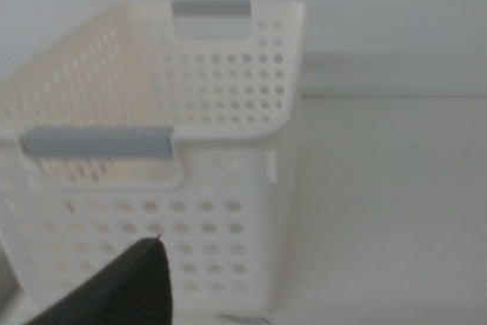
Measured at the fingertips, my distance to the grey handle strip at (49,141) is 0.20m.
